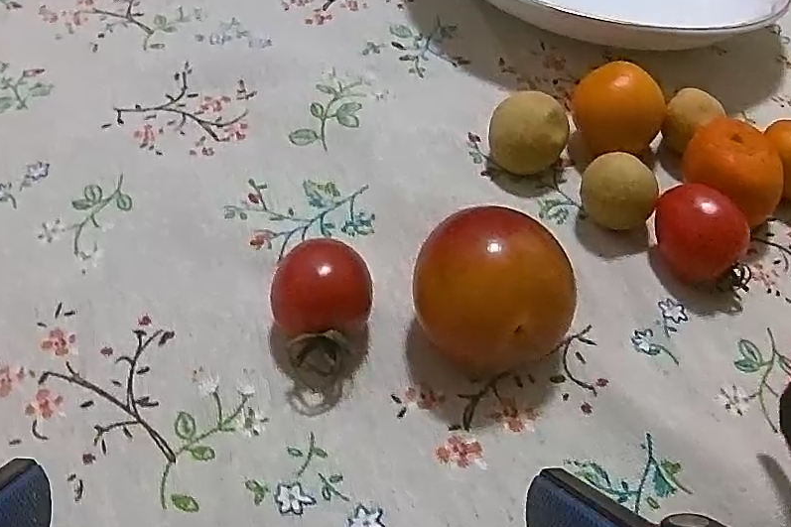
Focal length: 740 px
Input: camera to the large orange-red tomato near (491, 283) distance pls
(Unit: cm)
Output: 17.4 centimeters or so.
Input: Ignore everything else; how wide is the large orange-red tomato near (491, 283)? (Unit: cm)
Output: Approximately 4.2 centimeters.
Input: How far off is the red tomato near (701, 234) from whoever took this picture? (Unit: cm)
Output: Maybe 19.6 centimeters.
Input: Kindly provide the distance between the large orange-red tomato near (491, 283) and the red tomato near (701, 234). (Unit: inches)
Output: Somewhere around 3.0 inches.
